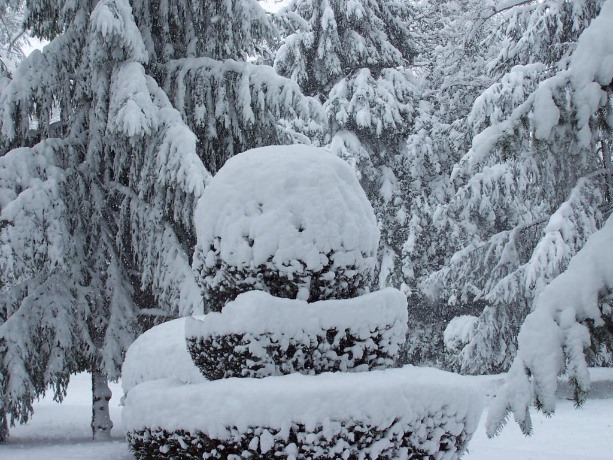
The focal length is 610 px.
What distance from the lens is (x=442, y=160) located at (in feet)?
62.1

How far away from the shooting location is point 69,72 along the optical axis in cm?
919

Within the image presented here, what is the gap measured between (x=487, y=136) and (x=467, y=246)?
1309 centimetres

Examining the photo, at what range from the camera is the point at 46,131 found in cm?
932

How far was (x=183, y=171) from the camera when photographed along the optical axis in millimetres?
7973

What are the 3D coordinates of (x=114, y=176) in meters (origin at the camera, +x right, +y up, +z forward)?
(-3.01, 0.83, 9.52)

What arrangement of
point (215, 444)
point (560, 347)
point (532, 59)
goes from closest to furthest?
point (560, 347) → point (215, 444) → point (532, 59)

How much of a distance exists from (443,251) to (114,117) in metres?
12.9

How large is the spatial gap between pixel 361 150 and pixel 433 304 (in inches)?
203

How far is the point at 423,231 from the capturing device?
18234mm

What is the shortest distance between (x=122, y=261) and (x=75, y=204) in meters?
1.16

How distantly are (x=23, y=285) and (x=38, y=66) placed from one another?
3.13 m

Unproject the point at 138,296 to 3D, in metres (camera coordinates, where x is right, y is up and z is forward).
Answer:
(-2.60, -1.03, 9.41)

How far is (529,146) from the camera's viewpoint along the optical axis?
3471mm

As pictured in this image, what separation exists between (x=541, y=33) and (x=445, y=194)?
6247mm

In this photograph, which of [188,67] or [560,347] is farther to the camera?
[188,67]

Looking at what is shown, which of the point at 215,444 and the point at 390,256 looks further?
the point at 390,256

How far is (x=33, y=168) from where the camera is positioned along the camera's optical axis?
8.34 m

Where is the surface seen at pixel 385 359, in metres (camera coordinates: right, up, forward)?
(0.52, -0.84, 3.96)

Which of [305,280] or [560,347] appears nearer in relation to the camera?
[560,347]

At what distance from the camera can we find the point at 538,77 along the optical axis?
43.6 feet

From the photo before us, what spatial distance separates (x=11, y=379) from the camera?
770 centimetres

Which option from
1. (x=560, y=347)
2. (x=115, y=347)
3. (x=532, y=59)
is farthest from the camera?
(x=532, y=59)
